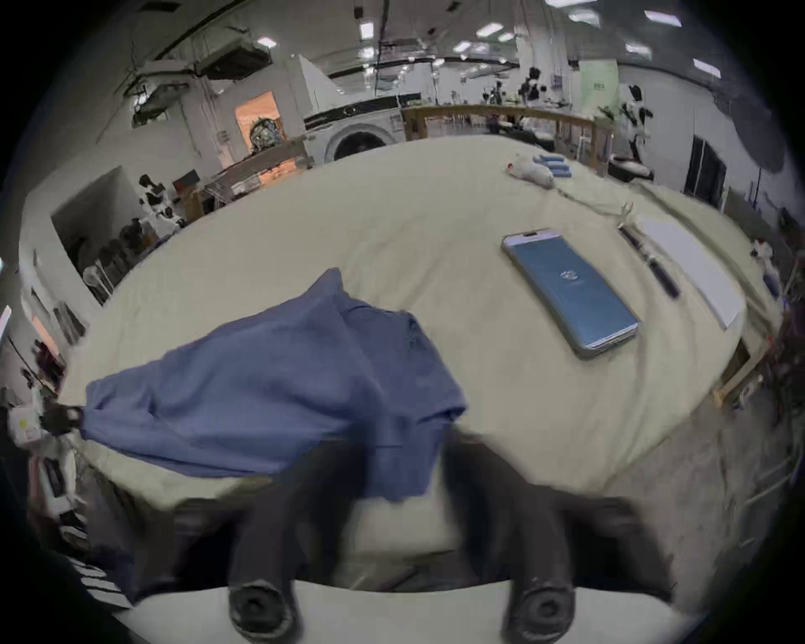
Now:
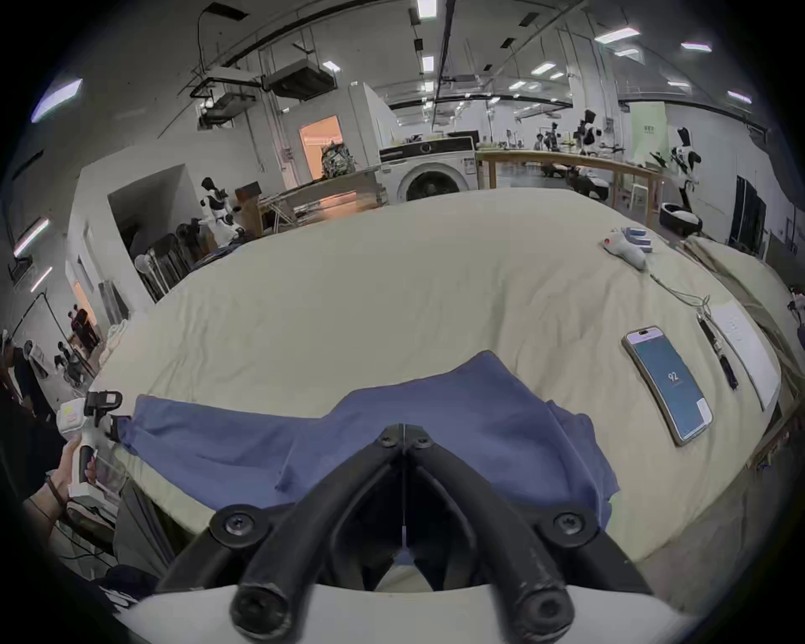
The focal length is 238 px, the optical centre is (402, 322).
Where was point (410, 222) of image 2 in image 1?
[321, 180]
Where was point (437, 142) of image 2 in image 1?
[361, 103]
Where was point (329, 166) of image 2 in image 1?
[257, 141]
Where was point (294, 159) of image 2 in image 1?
[231, 141]
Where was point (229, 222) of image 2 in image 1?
[169, 214]
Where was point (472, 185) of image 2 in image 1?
[400, 141]
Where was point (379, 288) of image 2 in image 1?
[271, 241]
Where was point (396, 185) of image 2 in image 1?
[322, 151]
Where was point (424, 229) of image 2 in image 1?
[331, 184]
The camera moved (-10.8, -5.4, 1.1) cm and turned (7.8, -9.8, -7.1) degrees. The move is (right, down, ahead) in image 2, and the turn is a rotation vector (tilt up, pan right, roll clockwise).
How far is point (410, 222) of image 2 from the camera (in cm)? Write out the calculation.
Same point in image 1: (321, 180)
Lens distortion: too large to triangulate
Depth by eye ~ 68.5 cm
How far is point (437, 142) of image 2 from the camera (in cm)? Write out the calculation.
Same point in image 1: (361, 103)
Lens distortion: too large to triangulate
Depth by eye ~ 115.7 cm
